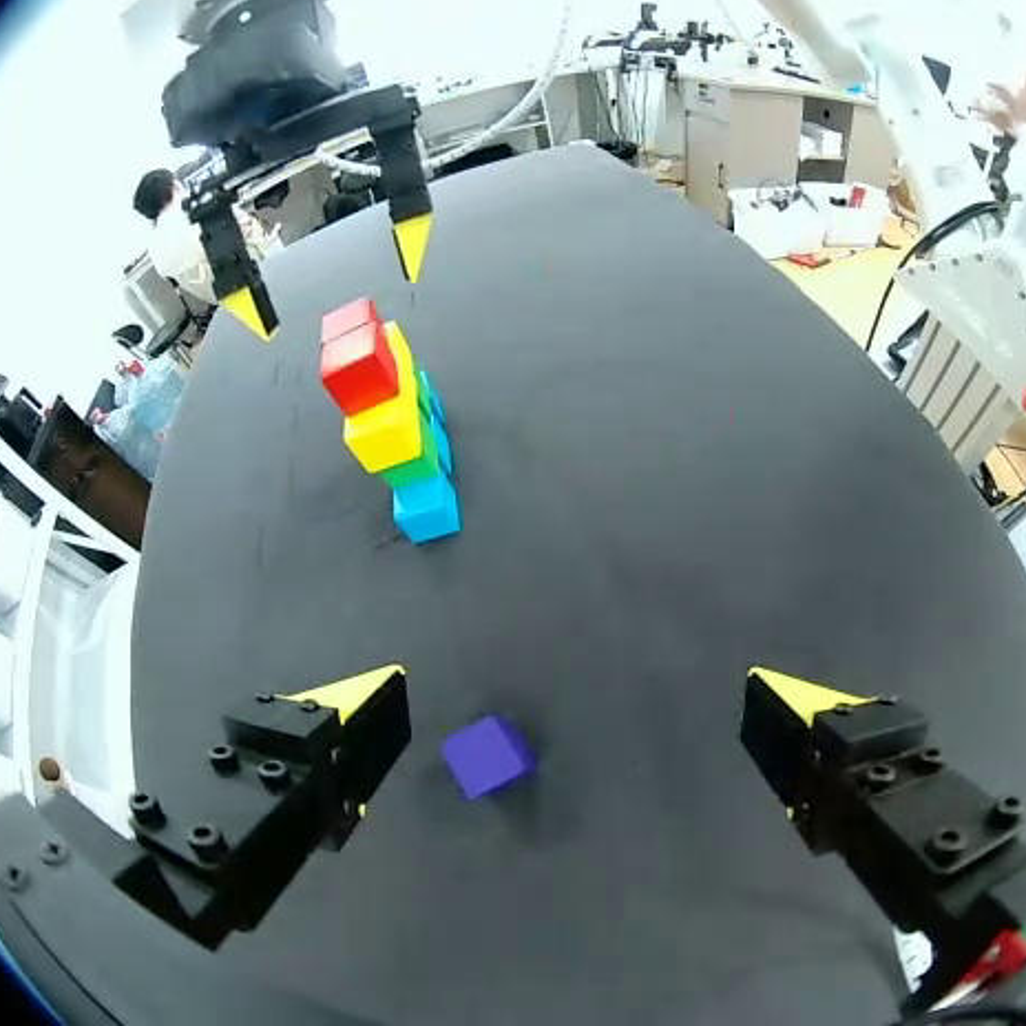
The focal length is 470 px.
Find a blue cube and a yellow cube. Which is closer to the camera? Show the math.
Blue cube: pixel (427, 507), depth ≈ 25.1 cm
Yellow cube: pixel (383, 434), depth ≈ 20.9 cm
Compare the depths: 20.9 < 25.1
Closer: yellow cube
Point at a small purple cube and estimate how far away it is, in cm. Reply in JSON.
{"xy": [487, 755], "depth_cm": 18.0}
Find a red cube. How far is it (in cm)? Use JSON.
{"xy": [359, 363], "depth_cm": 18.9}
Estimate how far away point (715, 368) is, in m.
0.318
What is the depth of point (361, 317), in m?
0.208
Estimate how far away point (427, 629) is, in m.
0.245
